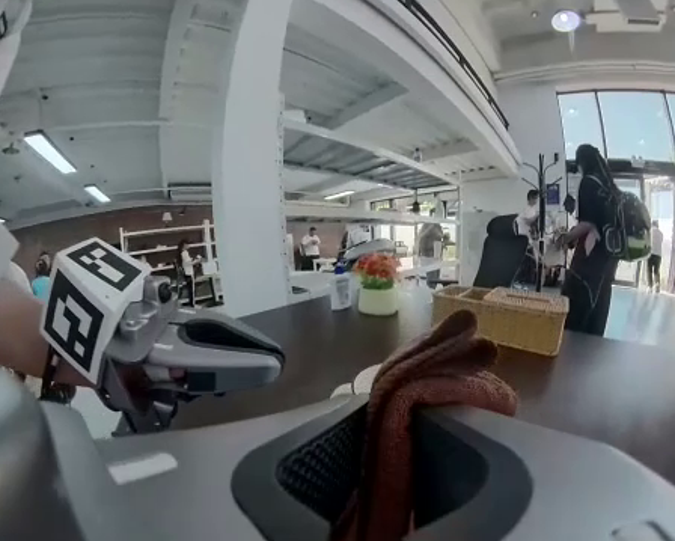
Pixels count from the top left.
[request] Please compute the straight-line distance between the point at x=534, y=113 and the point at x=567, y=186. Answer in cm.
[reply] 166.0 cm
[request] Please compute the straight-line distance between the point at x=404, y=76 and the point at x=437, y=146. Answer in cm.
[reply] 225.0 cm
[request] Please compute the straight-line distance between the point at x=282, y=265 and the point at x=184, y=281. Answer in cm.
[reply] 445.4 cm
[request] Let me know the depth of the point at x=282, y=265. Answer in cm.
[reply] 98.4 cm
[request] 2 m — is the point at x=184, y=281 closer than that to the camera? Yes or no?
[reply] No
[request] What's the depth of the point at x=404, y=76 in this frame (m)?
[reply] 1.511 m
